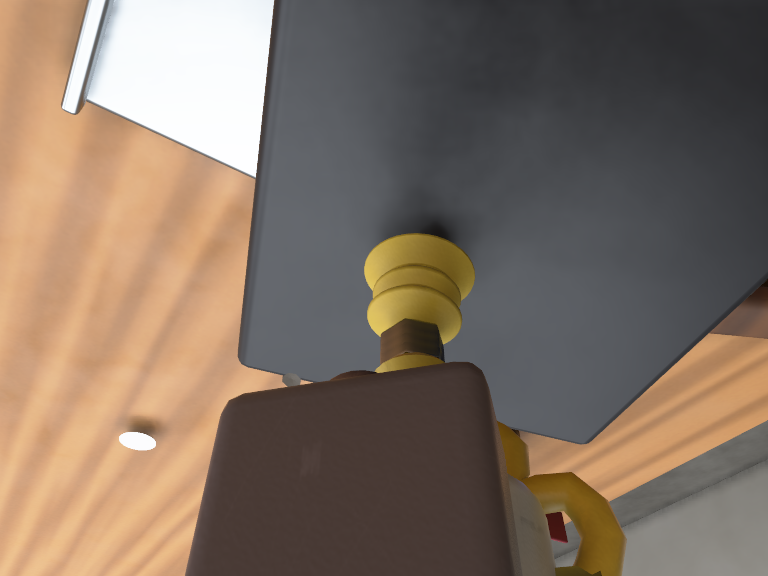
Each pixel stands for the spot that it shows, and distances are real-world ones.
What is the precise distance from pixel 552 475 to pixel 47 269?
0.259m

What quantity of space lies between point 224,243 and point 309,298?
0.131 m

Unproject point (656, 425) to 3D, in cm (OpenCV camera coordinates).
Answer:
(16.9, 8.5, 37.3)

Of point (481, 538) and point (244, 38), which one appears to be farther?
point (244, 38)

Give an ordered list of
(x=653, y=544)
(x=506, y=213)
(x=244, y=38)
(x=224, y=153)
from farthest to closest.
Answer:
(x=653, y=544)
(x=224, y=153)
(x=244, y=38)
(x=506, y=213)

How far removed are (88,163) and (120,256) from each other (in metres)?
0.050

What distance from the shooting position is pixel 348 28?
96 millimetres

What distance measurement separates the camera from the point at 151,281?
28.2cm

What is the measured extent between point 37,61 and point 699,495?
2.452 meters

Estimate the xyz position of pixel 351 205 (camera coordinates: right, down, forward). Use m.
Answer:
(-0.007, -0.017, 0.123)

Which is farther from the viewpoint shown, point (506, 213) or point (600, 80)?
point (506, 213)

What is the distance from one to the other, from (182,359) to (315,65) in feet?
0.836

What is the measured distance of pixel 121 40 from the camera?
0.193m

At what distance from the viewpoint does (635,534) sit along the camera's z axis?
7.621 feet

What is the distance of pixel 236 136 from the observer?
0.218 meters

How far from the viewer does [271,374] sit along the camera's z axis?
0.334 metres

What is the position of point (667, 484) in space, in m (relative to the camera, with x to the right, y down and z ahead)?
(1.000, 0.693, 2.123)

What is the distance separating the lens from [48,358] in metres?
0.324

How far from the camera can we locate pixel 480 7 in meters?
0.091

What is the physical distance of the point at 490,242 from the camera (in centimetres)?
12.6

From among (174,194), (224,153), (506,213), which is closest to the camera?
(506,213)

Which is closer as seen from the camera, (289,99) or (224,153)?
(289,99)
